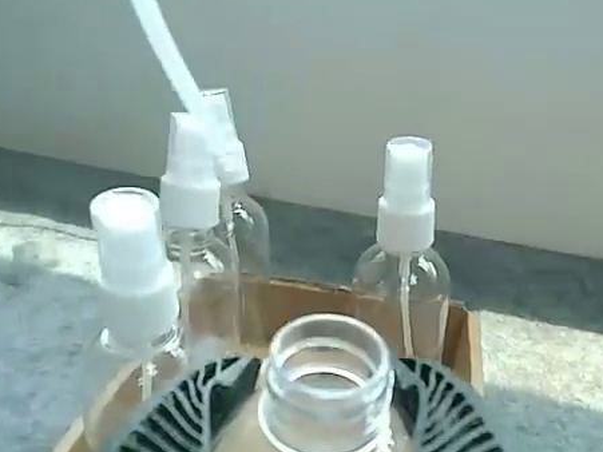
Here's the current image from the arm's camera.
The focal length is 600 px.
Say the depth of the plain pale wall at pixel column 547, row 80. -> It's 15.7 in away.
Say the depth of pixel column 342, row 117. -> It's 18.1 in away.
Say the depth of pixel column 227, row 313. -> It's 10.0 in away.
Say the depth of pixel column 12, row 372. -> It's 12.4 in away.
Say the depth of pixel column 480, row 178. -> It's 17.4 in away.
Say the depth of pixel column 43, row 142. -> It's 22.3 in away.
